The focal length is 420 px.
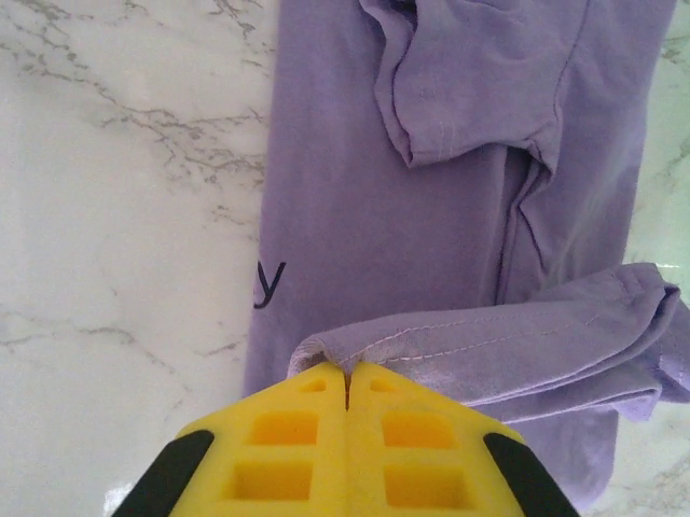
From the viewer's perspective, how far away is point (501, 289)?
207mm

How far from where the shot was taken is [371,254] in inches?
7.33

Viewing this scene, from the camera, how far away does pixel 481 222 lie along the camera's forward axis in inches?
7.82

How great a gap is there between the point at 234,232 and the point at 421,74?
101 mm

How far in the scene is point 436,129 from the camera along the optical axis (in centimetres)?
17.7

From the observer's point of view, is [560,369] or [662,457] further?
[662,457]

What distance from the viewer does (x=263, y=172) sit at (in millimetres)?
168

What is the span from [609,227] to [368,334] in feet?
0.629

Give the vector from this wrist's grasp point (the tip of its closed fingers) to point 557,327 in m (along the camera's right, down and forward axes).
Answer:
(0.062, -0.009, 0.028)

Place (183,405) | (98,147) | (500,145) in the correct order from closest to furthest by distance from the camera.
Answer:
1. (98,147)
2. (183,405)
3. (500,145)

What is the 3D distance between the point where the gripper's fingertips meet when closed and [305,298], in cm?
8.6

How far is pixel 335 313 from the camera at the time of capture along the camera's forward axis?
0.183 meters

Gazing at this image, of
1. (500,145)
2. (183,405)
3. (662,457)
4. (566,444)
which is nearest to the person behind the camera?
(183,405)

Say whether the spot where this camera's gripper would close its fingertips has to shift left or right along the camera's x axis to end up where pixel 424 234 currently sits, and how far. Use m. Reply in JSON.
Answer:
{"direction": "right", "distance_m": 0.036}

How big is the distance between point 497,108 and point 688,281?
20.7cm

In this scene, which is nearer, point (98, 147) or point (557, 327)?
point (557, 327)

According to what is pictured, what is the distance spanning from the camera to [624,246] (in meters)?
0.231

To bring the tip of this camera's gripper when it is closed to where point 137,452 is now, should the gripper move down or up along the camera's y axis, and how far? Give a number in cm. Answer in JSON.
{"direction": "down", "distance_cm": 4.6}

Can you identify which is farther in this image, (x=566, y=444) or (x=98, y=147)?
(x=566, y=444)

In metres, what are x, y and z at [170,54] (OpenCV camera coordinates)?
(-0.062, -0.073, 0.151)

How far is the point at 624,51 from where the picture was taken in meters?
0.212

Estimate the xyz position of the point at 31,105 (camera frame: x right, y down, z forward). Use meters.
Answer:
(-0.102, -0.050, 0.137)

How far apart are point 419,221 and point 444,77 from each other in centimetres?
6.2

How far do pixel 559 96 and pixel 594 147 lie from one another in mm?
33

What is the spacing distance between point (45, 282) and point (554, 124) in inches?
8.69

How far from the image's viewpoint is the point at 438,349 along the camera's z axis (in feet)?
0.348

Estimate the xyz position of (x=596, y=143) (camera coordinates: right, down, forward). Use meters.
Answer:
(0.127, -0.056, 0.209)
